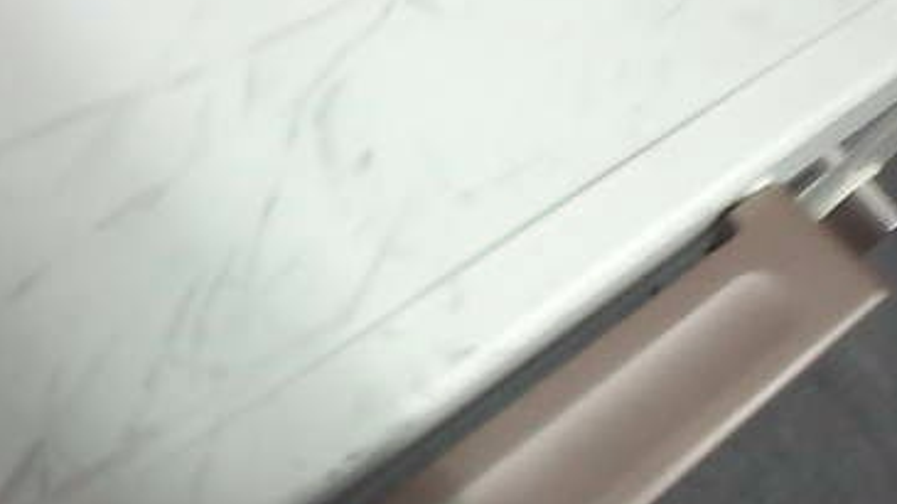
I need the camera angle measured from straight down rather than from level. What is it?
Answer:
about 32 deg
